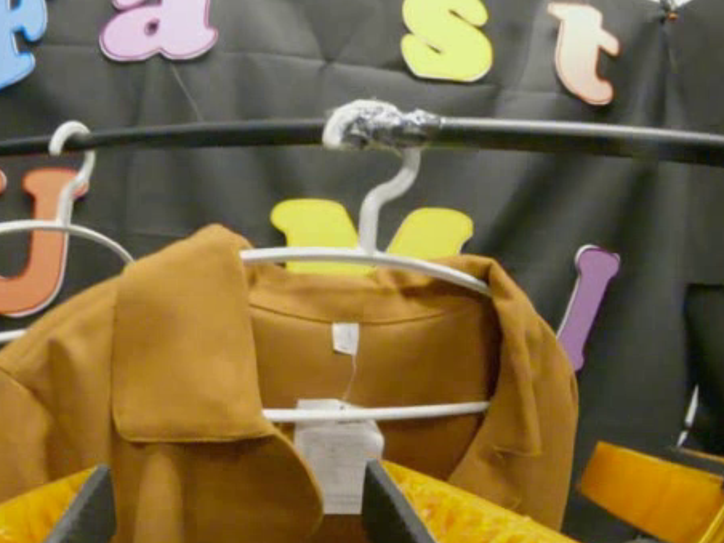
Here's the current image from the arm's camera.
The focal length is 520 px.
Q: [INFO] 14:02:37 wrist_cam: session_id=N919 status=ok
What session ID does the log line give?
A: The session ID in the log line is N919.
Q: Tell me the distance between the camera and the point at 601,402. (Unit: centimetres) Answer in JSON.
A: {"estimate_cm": 85.5}
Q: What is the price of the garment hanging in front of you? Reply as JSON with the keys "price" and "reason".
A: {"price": null, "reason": "The price can't be told from this photo."}
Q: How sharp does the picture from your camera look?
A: Slightly soft and blurry
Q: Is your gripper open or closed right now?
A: Open
